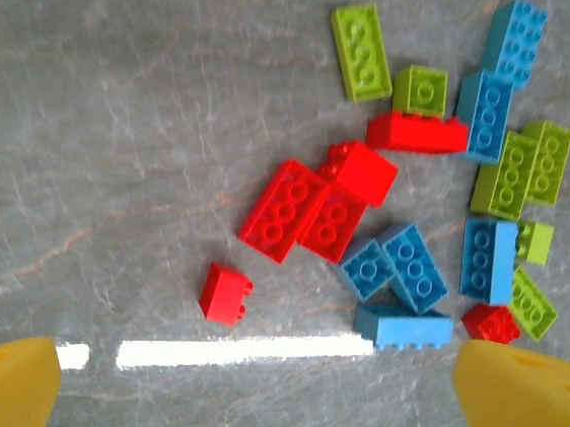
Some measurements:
> If a robot told to pick up whichever of the studs-up blue brick at pixel <489, 239> or the red lego at pixel <401, 132> is on the left grabbed the wrong one, which did it grab?
The studs-up blue brick.
> If a robot correctly reported which side of the red lego at pixel <401, 132> the studs-up blue brick at pixel <489, 239> is on, what did it report, left or right?
Right.
> Compared with the studs-up blue brick at pixel <489, 239>, does the red lego at pixel <401, 132> have more room between it and the photo's top edge?
No.
